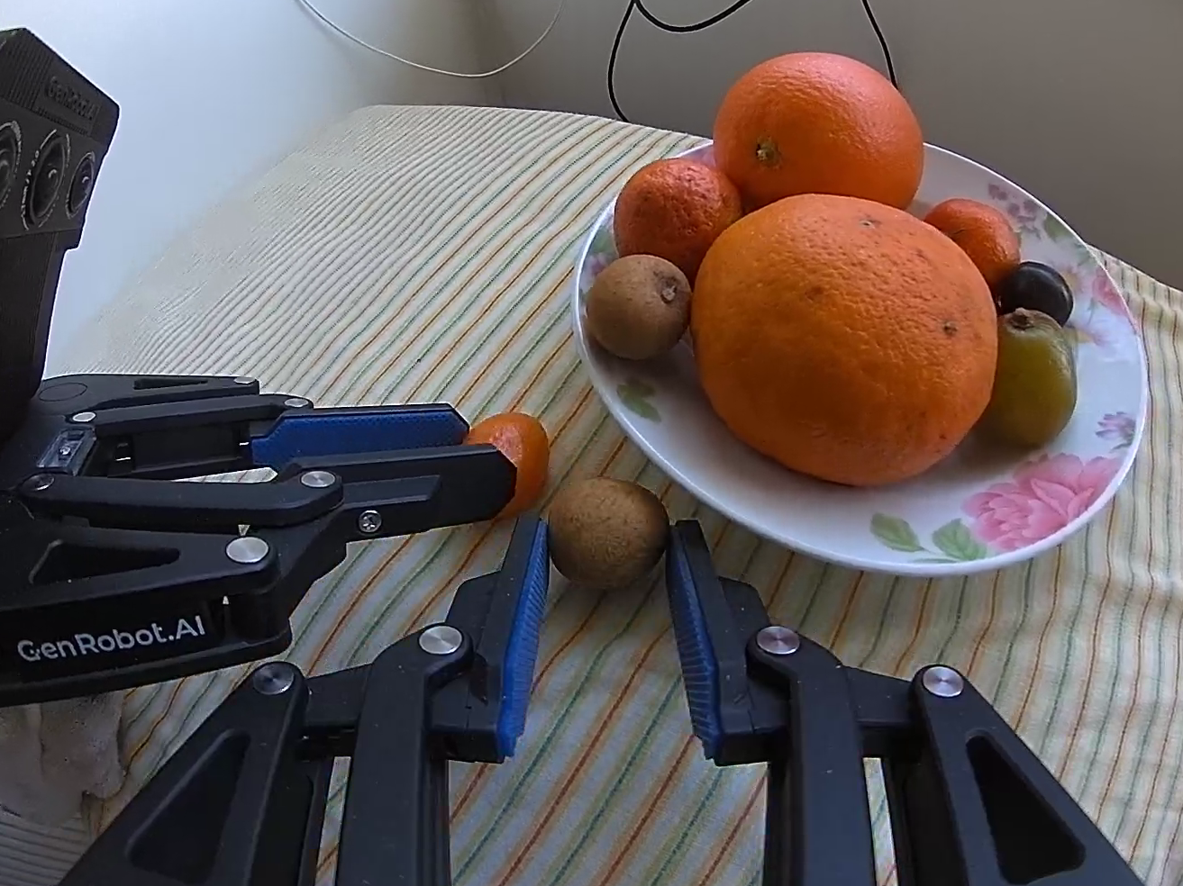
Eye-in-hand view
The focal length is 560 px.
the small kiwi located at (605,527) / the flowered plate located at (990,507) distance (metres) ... 0.09
